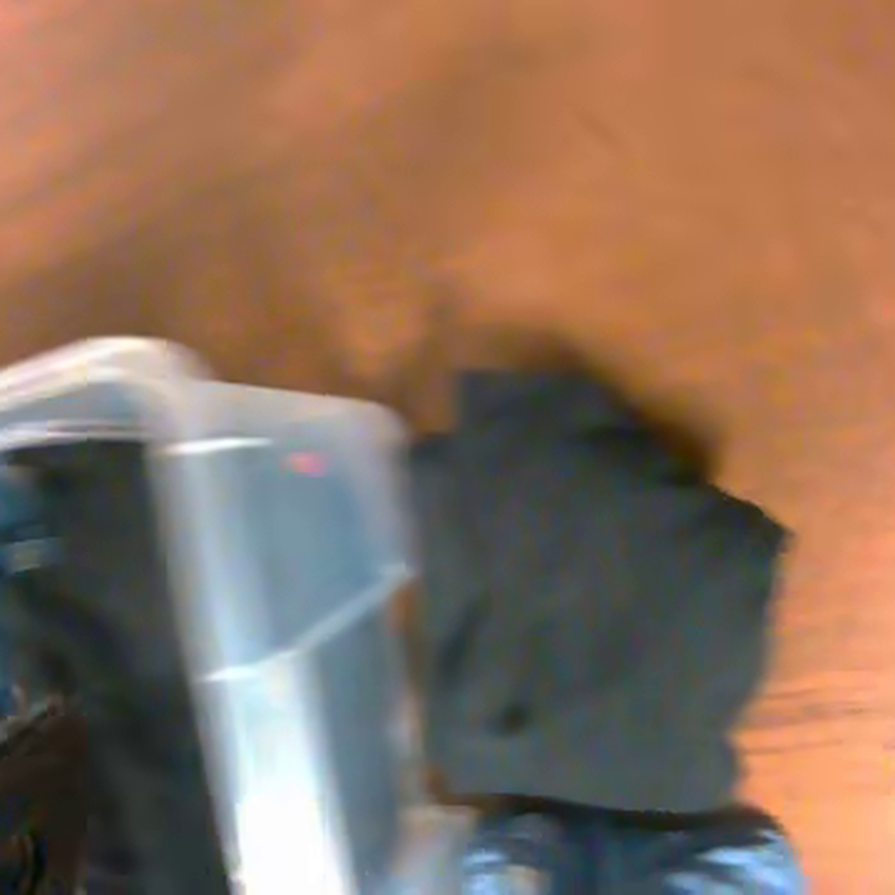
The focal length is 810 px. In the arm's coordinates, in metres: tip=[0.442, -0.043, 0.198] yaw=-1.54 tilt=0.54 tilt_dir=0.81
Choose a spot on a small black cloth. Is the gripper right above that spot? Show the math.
Small black cloth: at (597, 560)
Where the gripper would land: (682, 543)
Gap right in the image ≈ -0.025 m
Gap up in the image ≈ -0.007 m
Image right, in the arm's axes = (cos(yaw), sin(yaw)) = (cos(-1.54), sin(-1.54)) = (0.031, -1.000)
Image up, in the arm's axes = (-sin(yaw), cos(yaw)) = (1.000, 0.031)
Move = gap right · image right + gap up · image up = -0.025 · (0.031, -1.000) + (-0.007) · (1.000, 0.031) = (-0.008, 0.025) m
Target = tip + move = (0.442, -0.043) + (-0.008, 0.025) = (0.434, -0.018) m
Length of the move = √((-0.008)² + 0.025²) = 0.026 m
Lined up (within 0.02 m)? 0.026 ≥ 0.02, so no
